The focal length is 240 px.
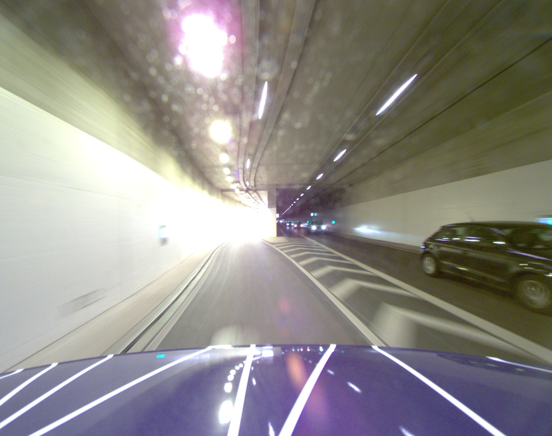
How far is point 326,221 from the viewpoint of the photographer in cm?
3644

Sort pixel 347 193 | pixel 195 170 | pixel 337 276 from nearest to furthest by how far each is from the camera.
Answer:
1. pixel 337 276
2. pixel 195 170
3. pixel 347 193

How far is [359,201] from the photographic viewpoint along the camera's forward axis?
22.4 metres

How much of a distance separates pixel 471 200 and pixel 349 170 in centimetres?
663

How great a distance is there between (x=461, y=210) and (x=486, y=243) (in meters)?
4.98

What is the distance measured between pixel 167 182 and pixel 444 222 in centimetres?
1178

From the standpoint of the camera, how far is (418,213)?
524 inches

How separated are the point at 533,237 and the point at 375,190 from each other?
11521mm

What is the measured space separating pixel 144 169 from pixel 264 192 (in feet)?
62.3

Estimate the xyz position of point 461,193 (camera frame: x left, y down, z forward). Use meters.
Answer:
(-7.41, -0.98, 10.44)

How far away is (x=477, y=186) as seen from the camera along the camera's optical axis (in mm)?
9680

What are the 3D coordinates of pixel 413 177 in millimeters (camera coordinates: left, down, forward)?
(-7387, -2202, 13818)

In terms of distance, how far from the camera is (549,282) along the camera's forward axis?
13.6 feet

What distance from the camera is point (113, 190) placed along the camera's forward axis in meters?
4.25

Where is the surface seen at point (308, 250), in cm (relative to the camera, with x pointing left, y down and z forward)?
(-196, 210, 1534)

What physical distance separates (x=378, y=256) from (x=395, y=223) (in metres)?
4.42

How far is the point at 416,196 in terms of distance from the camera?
44.4 feet

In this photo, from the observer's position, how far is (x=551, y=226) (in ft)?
23.9

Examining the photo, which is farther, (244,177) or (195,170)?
(244,177)

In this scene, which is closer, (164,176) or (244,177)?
(164,176)

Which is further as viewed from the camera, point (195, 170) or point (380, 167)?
point (380, 167)

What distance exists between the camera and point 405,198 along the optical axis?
14572 millimetres

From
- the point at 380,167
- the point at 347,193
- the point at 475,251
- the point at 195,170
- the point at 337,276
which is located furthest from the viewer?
the point at 347,193
